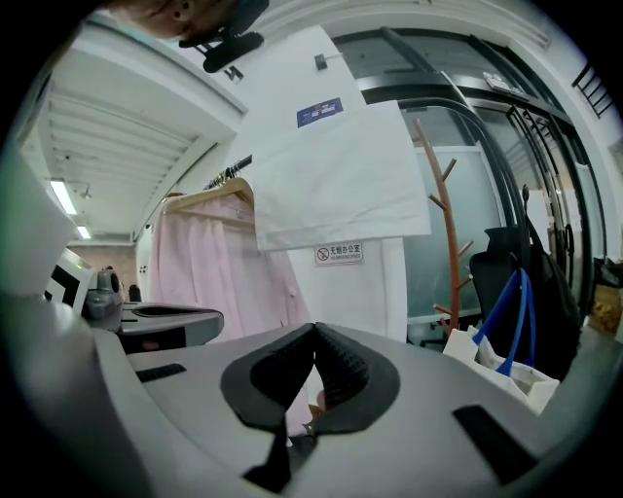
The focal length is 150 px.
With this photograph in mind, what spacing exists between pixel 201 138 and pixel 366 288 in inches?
79.42

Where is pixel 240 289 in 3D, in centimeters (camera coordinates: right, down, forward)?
(-20.4, 10.8, 36.8)

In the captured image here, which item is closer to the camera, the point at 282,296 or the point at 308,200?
the point at 308,200

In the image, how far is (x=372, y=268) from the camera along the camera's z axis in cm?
65.5

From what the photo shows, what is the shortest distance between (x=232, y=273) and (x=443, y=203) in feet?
2.360

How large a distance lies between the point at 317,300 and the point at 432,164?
2.652 ft

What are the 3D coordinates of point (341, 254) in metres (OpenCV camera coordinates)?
(0.123, 0.023, 0.711)

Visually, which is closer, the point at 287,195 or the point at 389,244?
the point at 287,195

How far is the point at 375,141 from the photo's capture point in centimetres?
26.4

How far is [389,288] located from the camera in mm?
614

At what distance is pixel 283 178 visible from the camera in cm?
35.2

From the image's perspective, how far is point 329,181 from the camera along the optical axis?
0.305 metres

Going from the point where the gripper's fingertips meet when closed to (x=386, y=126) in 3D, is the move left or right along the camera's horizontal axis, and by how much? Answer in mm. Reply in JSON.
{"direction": "right", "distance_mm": 165}

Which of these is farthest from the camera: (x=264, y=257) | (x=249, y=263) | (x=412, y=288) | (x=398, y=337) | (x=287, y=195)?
(x=412, y=288)

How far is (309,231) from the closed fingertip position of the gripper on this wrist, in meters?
0.242

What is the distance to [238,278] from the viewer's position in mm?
368

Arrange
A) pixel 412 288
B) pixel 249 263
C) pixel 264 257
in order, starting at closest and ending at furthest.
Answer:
pixel 249 263 → pixel 264 257 → pixel 412 288

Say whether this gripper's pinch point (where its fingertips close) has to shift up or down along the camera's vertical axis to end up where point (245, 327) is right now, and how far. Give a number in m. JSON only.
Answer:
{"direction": "down", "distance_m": 0.159}

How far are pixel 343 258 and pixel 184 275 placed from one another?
61.7 centimetres

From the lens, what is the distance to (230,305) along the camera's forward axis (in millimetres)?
320

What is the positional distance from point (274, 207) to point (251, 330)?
1.138 feet

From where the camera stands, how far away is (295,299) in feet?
1.885

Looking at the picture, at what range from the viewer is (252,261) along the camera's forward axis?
43.7 centimetres

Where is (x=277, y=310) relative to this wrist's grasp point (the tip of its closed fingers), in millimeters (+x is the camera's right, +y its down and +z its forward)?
(-127, 163, 383)

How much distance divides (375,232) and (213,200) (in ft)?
1.300

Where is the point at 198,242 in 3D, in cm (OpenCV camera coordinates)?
(-26.3, -1.6, 27.7)

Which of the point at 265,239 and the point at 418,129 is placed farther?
the point at 418,129
